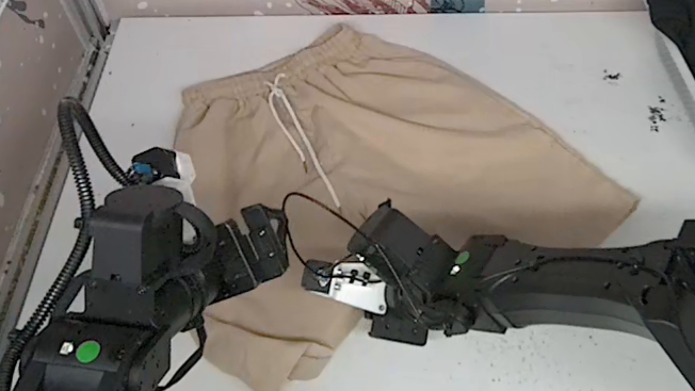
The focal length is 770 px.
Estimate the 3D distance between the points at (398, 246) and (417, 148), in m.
0.344
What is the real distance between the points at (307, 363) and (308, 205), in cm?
23.1
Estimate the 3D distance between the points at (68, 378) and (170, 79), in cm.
70.4
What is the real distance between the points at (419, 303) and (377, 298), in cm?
8.8
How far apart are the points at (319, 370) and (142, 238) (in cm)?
38.9
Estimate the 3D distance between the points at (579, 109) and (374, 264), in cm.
48.6
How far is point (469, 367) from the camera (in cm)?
87.9
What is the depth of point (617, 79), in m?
1.154
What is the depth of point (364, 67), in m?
1.152
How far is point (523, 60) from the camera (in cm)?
120.0
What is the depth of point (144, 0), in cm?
123.3
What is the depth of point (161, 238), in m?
0.573
